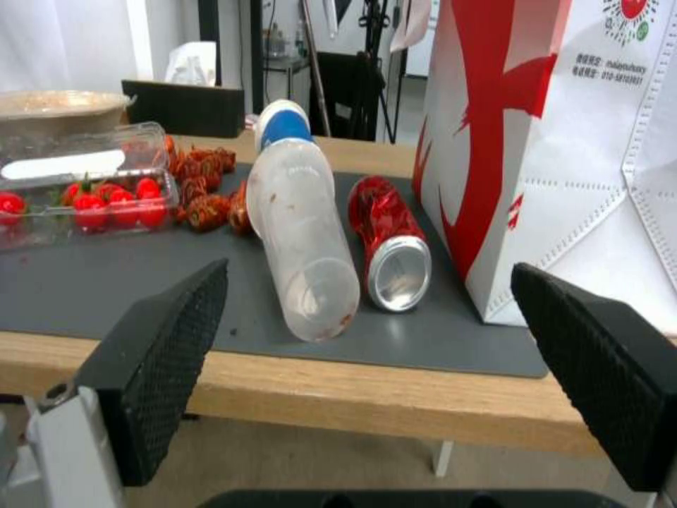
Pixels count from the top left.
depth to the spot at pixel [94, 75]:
76.4 centimetres.
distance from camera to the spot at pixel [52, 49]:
79.4 centimetres.
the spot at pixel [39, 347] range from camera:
23.6 centimetres.
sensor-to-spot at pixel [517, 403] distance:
22.2 centimetres.
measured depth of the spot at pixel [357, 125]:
228.1 centimetres.
